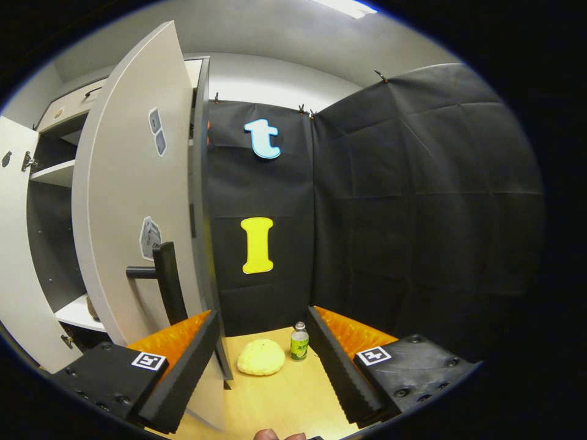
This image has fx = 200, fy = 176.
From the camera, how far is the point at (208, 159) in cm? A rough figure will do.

91 centimeters

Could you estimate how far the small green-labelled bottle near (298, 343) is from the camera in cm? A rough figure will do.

58 centimeters

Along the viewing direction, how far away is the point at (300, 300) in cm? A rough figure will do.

120 centimeters

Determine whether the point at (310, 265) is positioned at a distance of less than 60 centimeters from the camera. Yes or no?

no

